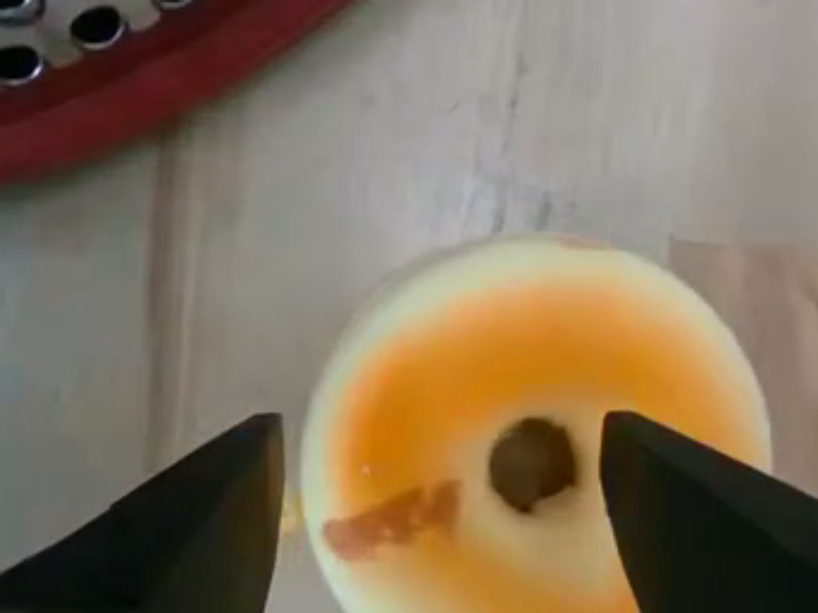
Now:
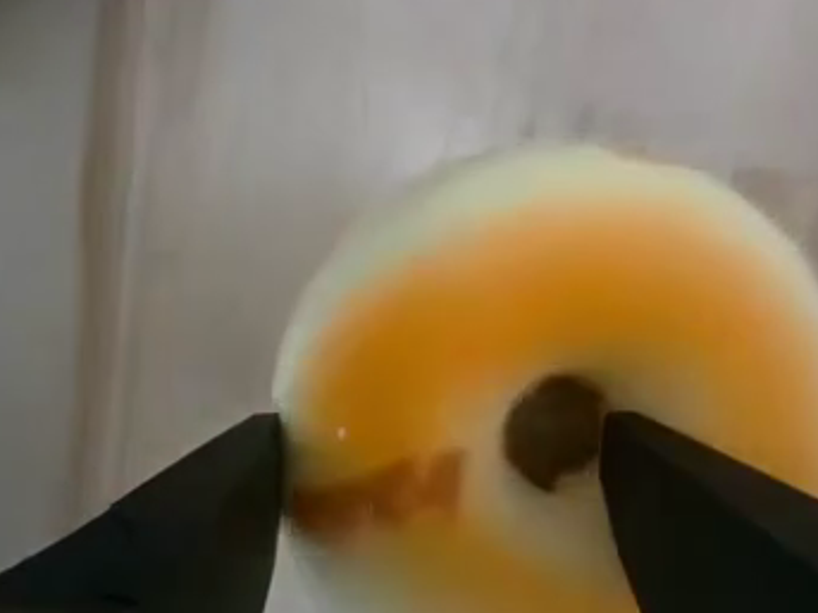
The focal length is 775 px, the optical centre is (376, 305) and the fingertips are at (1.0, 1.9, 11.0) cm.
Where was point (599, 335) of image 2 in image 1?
[560, 383]
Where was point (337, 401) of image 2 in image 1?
[358, 445]
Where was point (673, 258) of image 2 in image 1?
[609, 325]
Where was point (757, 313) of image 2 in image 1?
[681, 365]
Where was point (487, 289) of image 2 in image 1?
[463, 355]
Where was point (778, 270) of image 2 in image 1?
[697, 326]
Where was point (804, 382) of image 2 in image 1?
[725, 414]
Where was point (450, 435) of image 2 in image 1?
[448, 469]
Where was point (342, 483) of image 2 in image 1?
[365, 510]
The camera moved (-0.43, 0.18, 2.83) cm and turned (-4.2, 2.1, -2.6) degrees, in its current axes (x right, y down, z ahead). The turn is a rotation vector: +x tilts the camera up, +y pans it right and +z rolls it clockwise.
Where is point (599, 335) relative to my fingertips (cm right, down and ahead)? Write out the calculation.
Match in image 1: (560, 383)
Lens distortion: small
Corrected for the turn = (560, 383) rotated by (4.2, -2.1, 2.6) degrees = (527, 333)
Disparity in x = 527 - 599 = -72 px
Pixels from centre = 527 - 376 = 151 px
Depth = (focal length * move right - pixels from centre * move ahead) / disparity = (775 * (-0.43) - 151 * 2.83) / (-72) = (-333.25 - 427.33) / (-72) = -760.58 / (-72) = 10.6 cm
Right of the camera = (x - centre x) * depth / focal length = (599 - 376) * 10.6 / 775 = 3.1 cm
Down from the camera = (y - centre y) * depth / focal length = (335 - 305) * 10.6 / 775 = 0.4 cm
From the fingertips = (right, down, depth) - fingertips = (3.1, 0.4, 10.6) - (1.0, 1.9, 11.0) = (2.1, -1.5, -0.4) cm
Is that point where the fingertips would close? maybe
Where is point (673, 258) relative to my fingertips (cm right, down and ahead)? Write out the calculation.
Match in image 1: (609, 325)
Lens distortion: small
Corrected for the turn = (609, 325) rotated by (4.2, -2.1, 2.6) degrees = (579, 278)
Disparity in x = 579 - 673 = -94 px
Pixels from centre = 579 - 376 = 203 px
Depth = (focal length * move right - pixels from centre * move ahead) / disparity = (775 * (-0.43) - 203 * 2.83) / (-94) = (-333.25 - 574.49) / (-94) = -907.74 / (-94) = 9.7 cm
Right of the camera = (x - centre x) * depth / focal length = (673 - 376) * 9.7 / 775 = 3.7 cm
Down from the camera = (y - centre y) * depth / focal length = (258 - 305) * 9.7 / 775 = -0.6 cm
From the fingertips = (right, down, depth) - fingertips = (3.7, -0.6, 9.7) - (1.0, 1.9, 11.0) = (2.7, -2.5, -1.3) cm
Is that point where the fingertips would close? no
